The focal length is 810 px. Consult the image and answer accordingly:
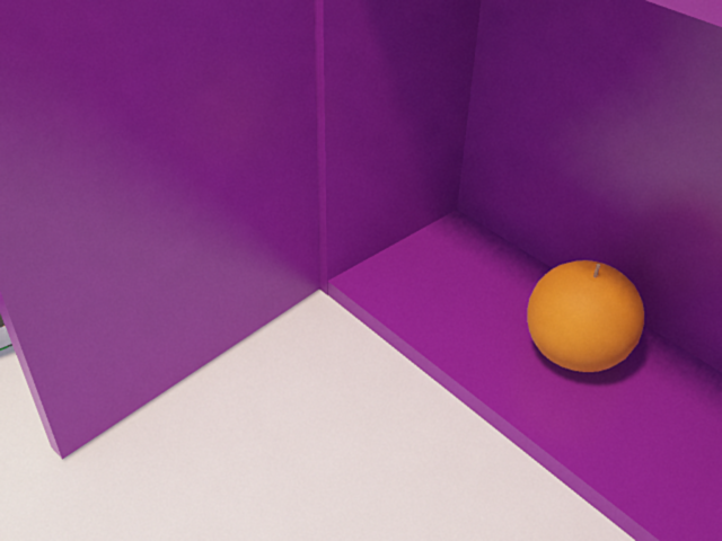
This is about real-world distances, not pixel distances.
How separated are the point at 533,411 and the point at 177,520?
24.2 centimetres

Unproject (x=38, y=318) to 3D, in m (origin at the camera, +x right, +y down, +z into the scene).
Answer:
(-0.183, 0.027, 0.458)

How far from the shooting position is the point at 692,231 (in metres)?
0.546

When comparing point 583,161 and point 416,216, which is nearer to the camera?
point 583,161

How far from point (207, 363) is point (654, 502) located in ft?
1.044

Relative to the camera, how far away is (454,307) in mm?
625

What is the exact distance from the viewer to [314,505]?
50.6 centimetres

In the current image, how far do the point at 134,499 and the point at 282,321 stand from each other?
0.182m

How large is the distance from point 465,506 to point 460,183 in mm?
300

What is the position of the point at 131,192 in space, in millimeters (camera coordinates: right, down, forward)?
(-133, -45, 465)

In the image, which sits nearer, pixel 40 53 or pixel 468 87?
pixel 40 53

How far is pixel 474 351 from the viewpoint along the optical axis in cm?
58.9

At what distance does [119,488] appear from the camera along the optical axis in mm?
513

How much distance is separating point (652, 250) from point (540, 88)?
143mm

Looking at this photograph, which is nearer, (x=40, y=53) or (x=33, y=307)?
(x=40, y=53)

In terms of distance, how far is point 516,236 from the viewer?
0.680m

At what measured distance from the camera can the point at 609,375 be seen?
573mm

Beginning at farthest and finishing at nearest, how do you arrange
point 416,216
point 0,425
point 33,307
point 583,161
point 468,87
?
point 416,216, point 468,87, point 583,161, point 0,425, point 33,307

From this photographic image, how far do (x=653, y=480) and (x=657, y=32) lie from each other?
281 mm

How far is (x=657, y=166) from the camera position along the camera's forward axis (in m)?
0.545

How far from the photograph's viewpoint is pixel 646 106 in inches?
20.90

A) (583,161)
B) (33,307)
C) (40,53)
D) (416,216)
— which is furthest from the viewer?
(416,216)

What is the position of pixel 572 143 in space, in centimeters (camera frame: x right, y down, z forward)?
(15.5, -9.3, 59.2)
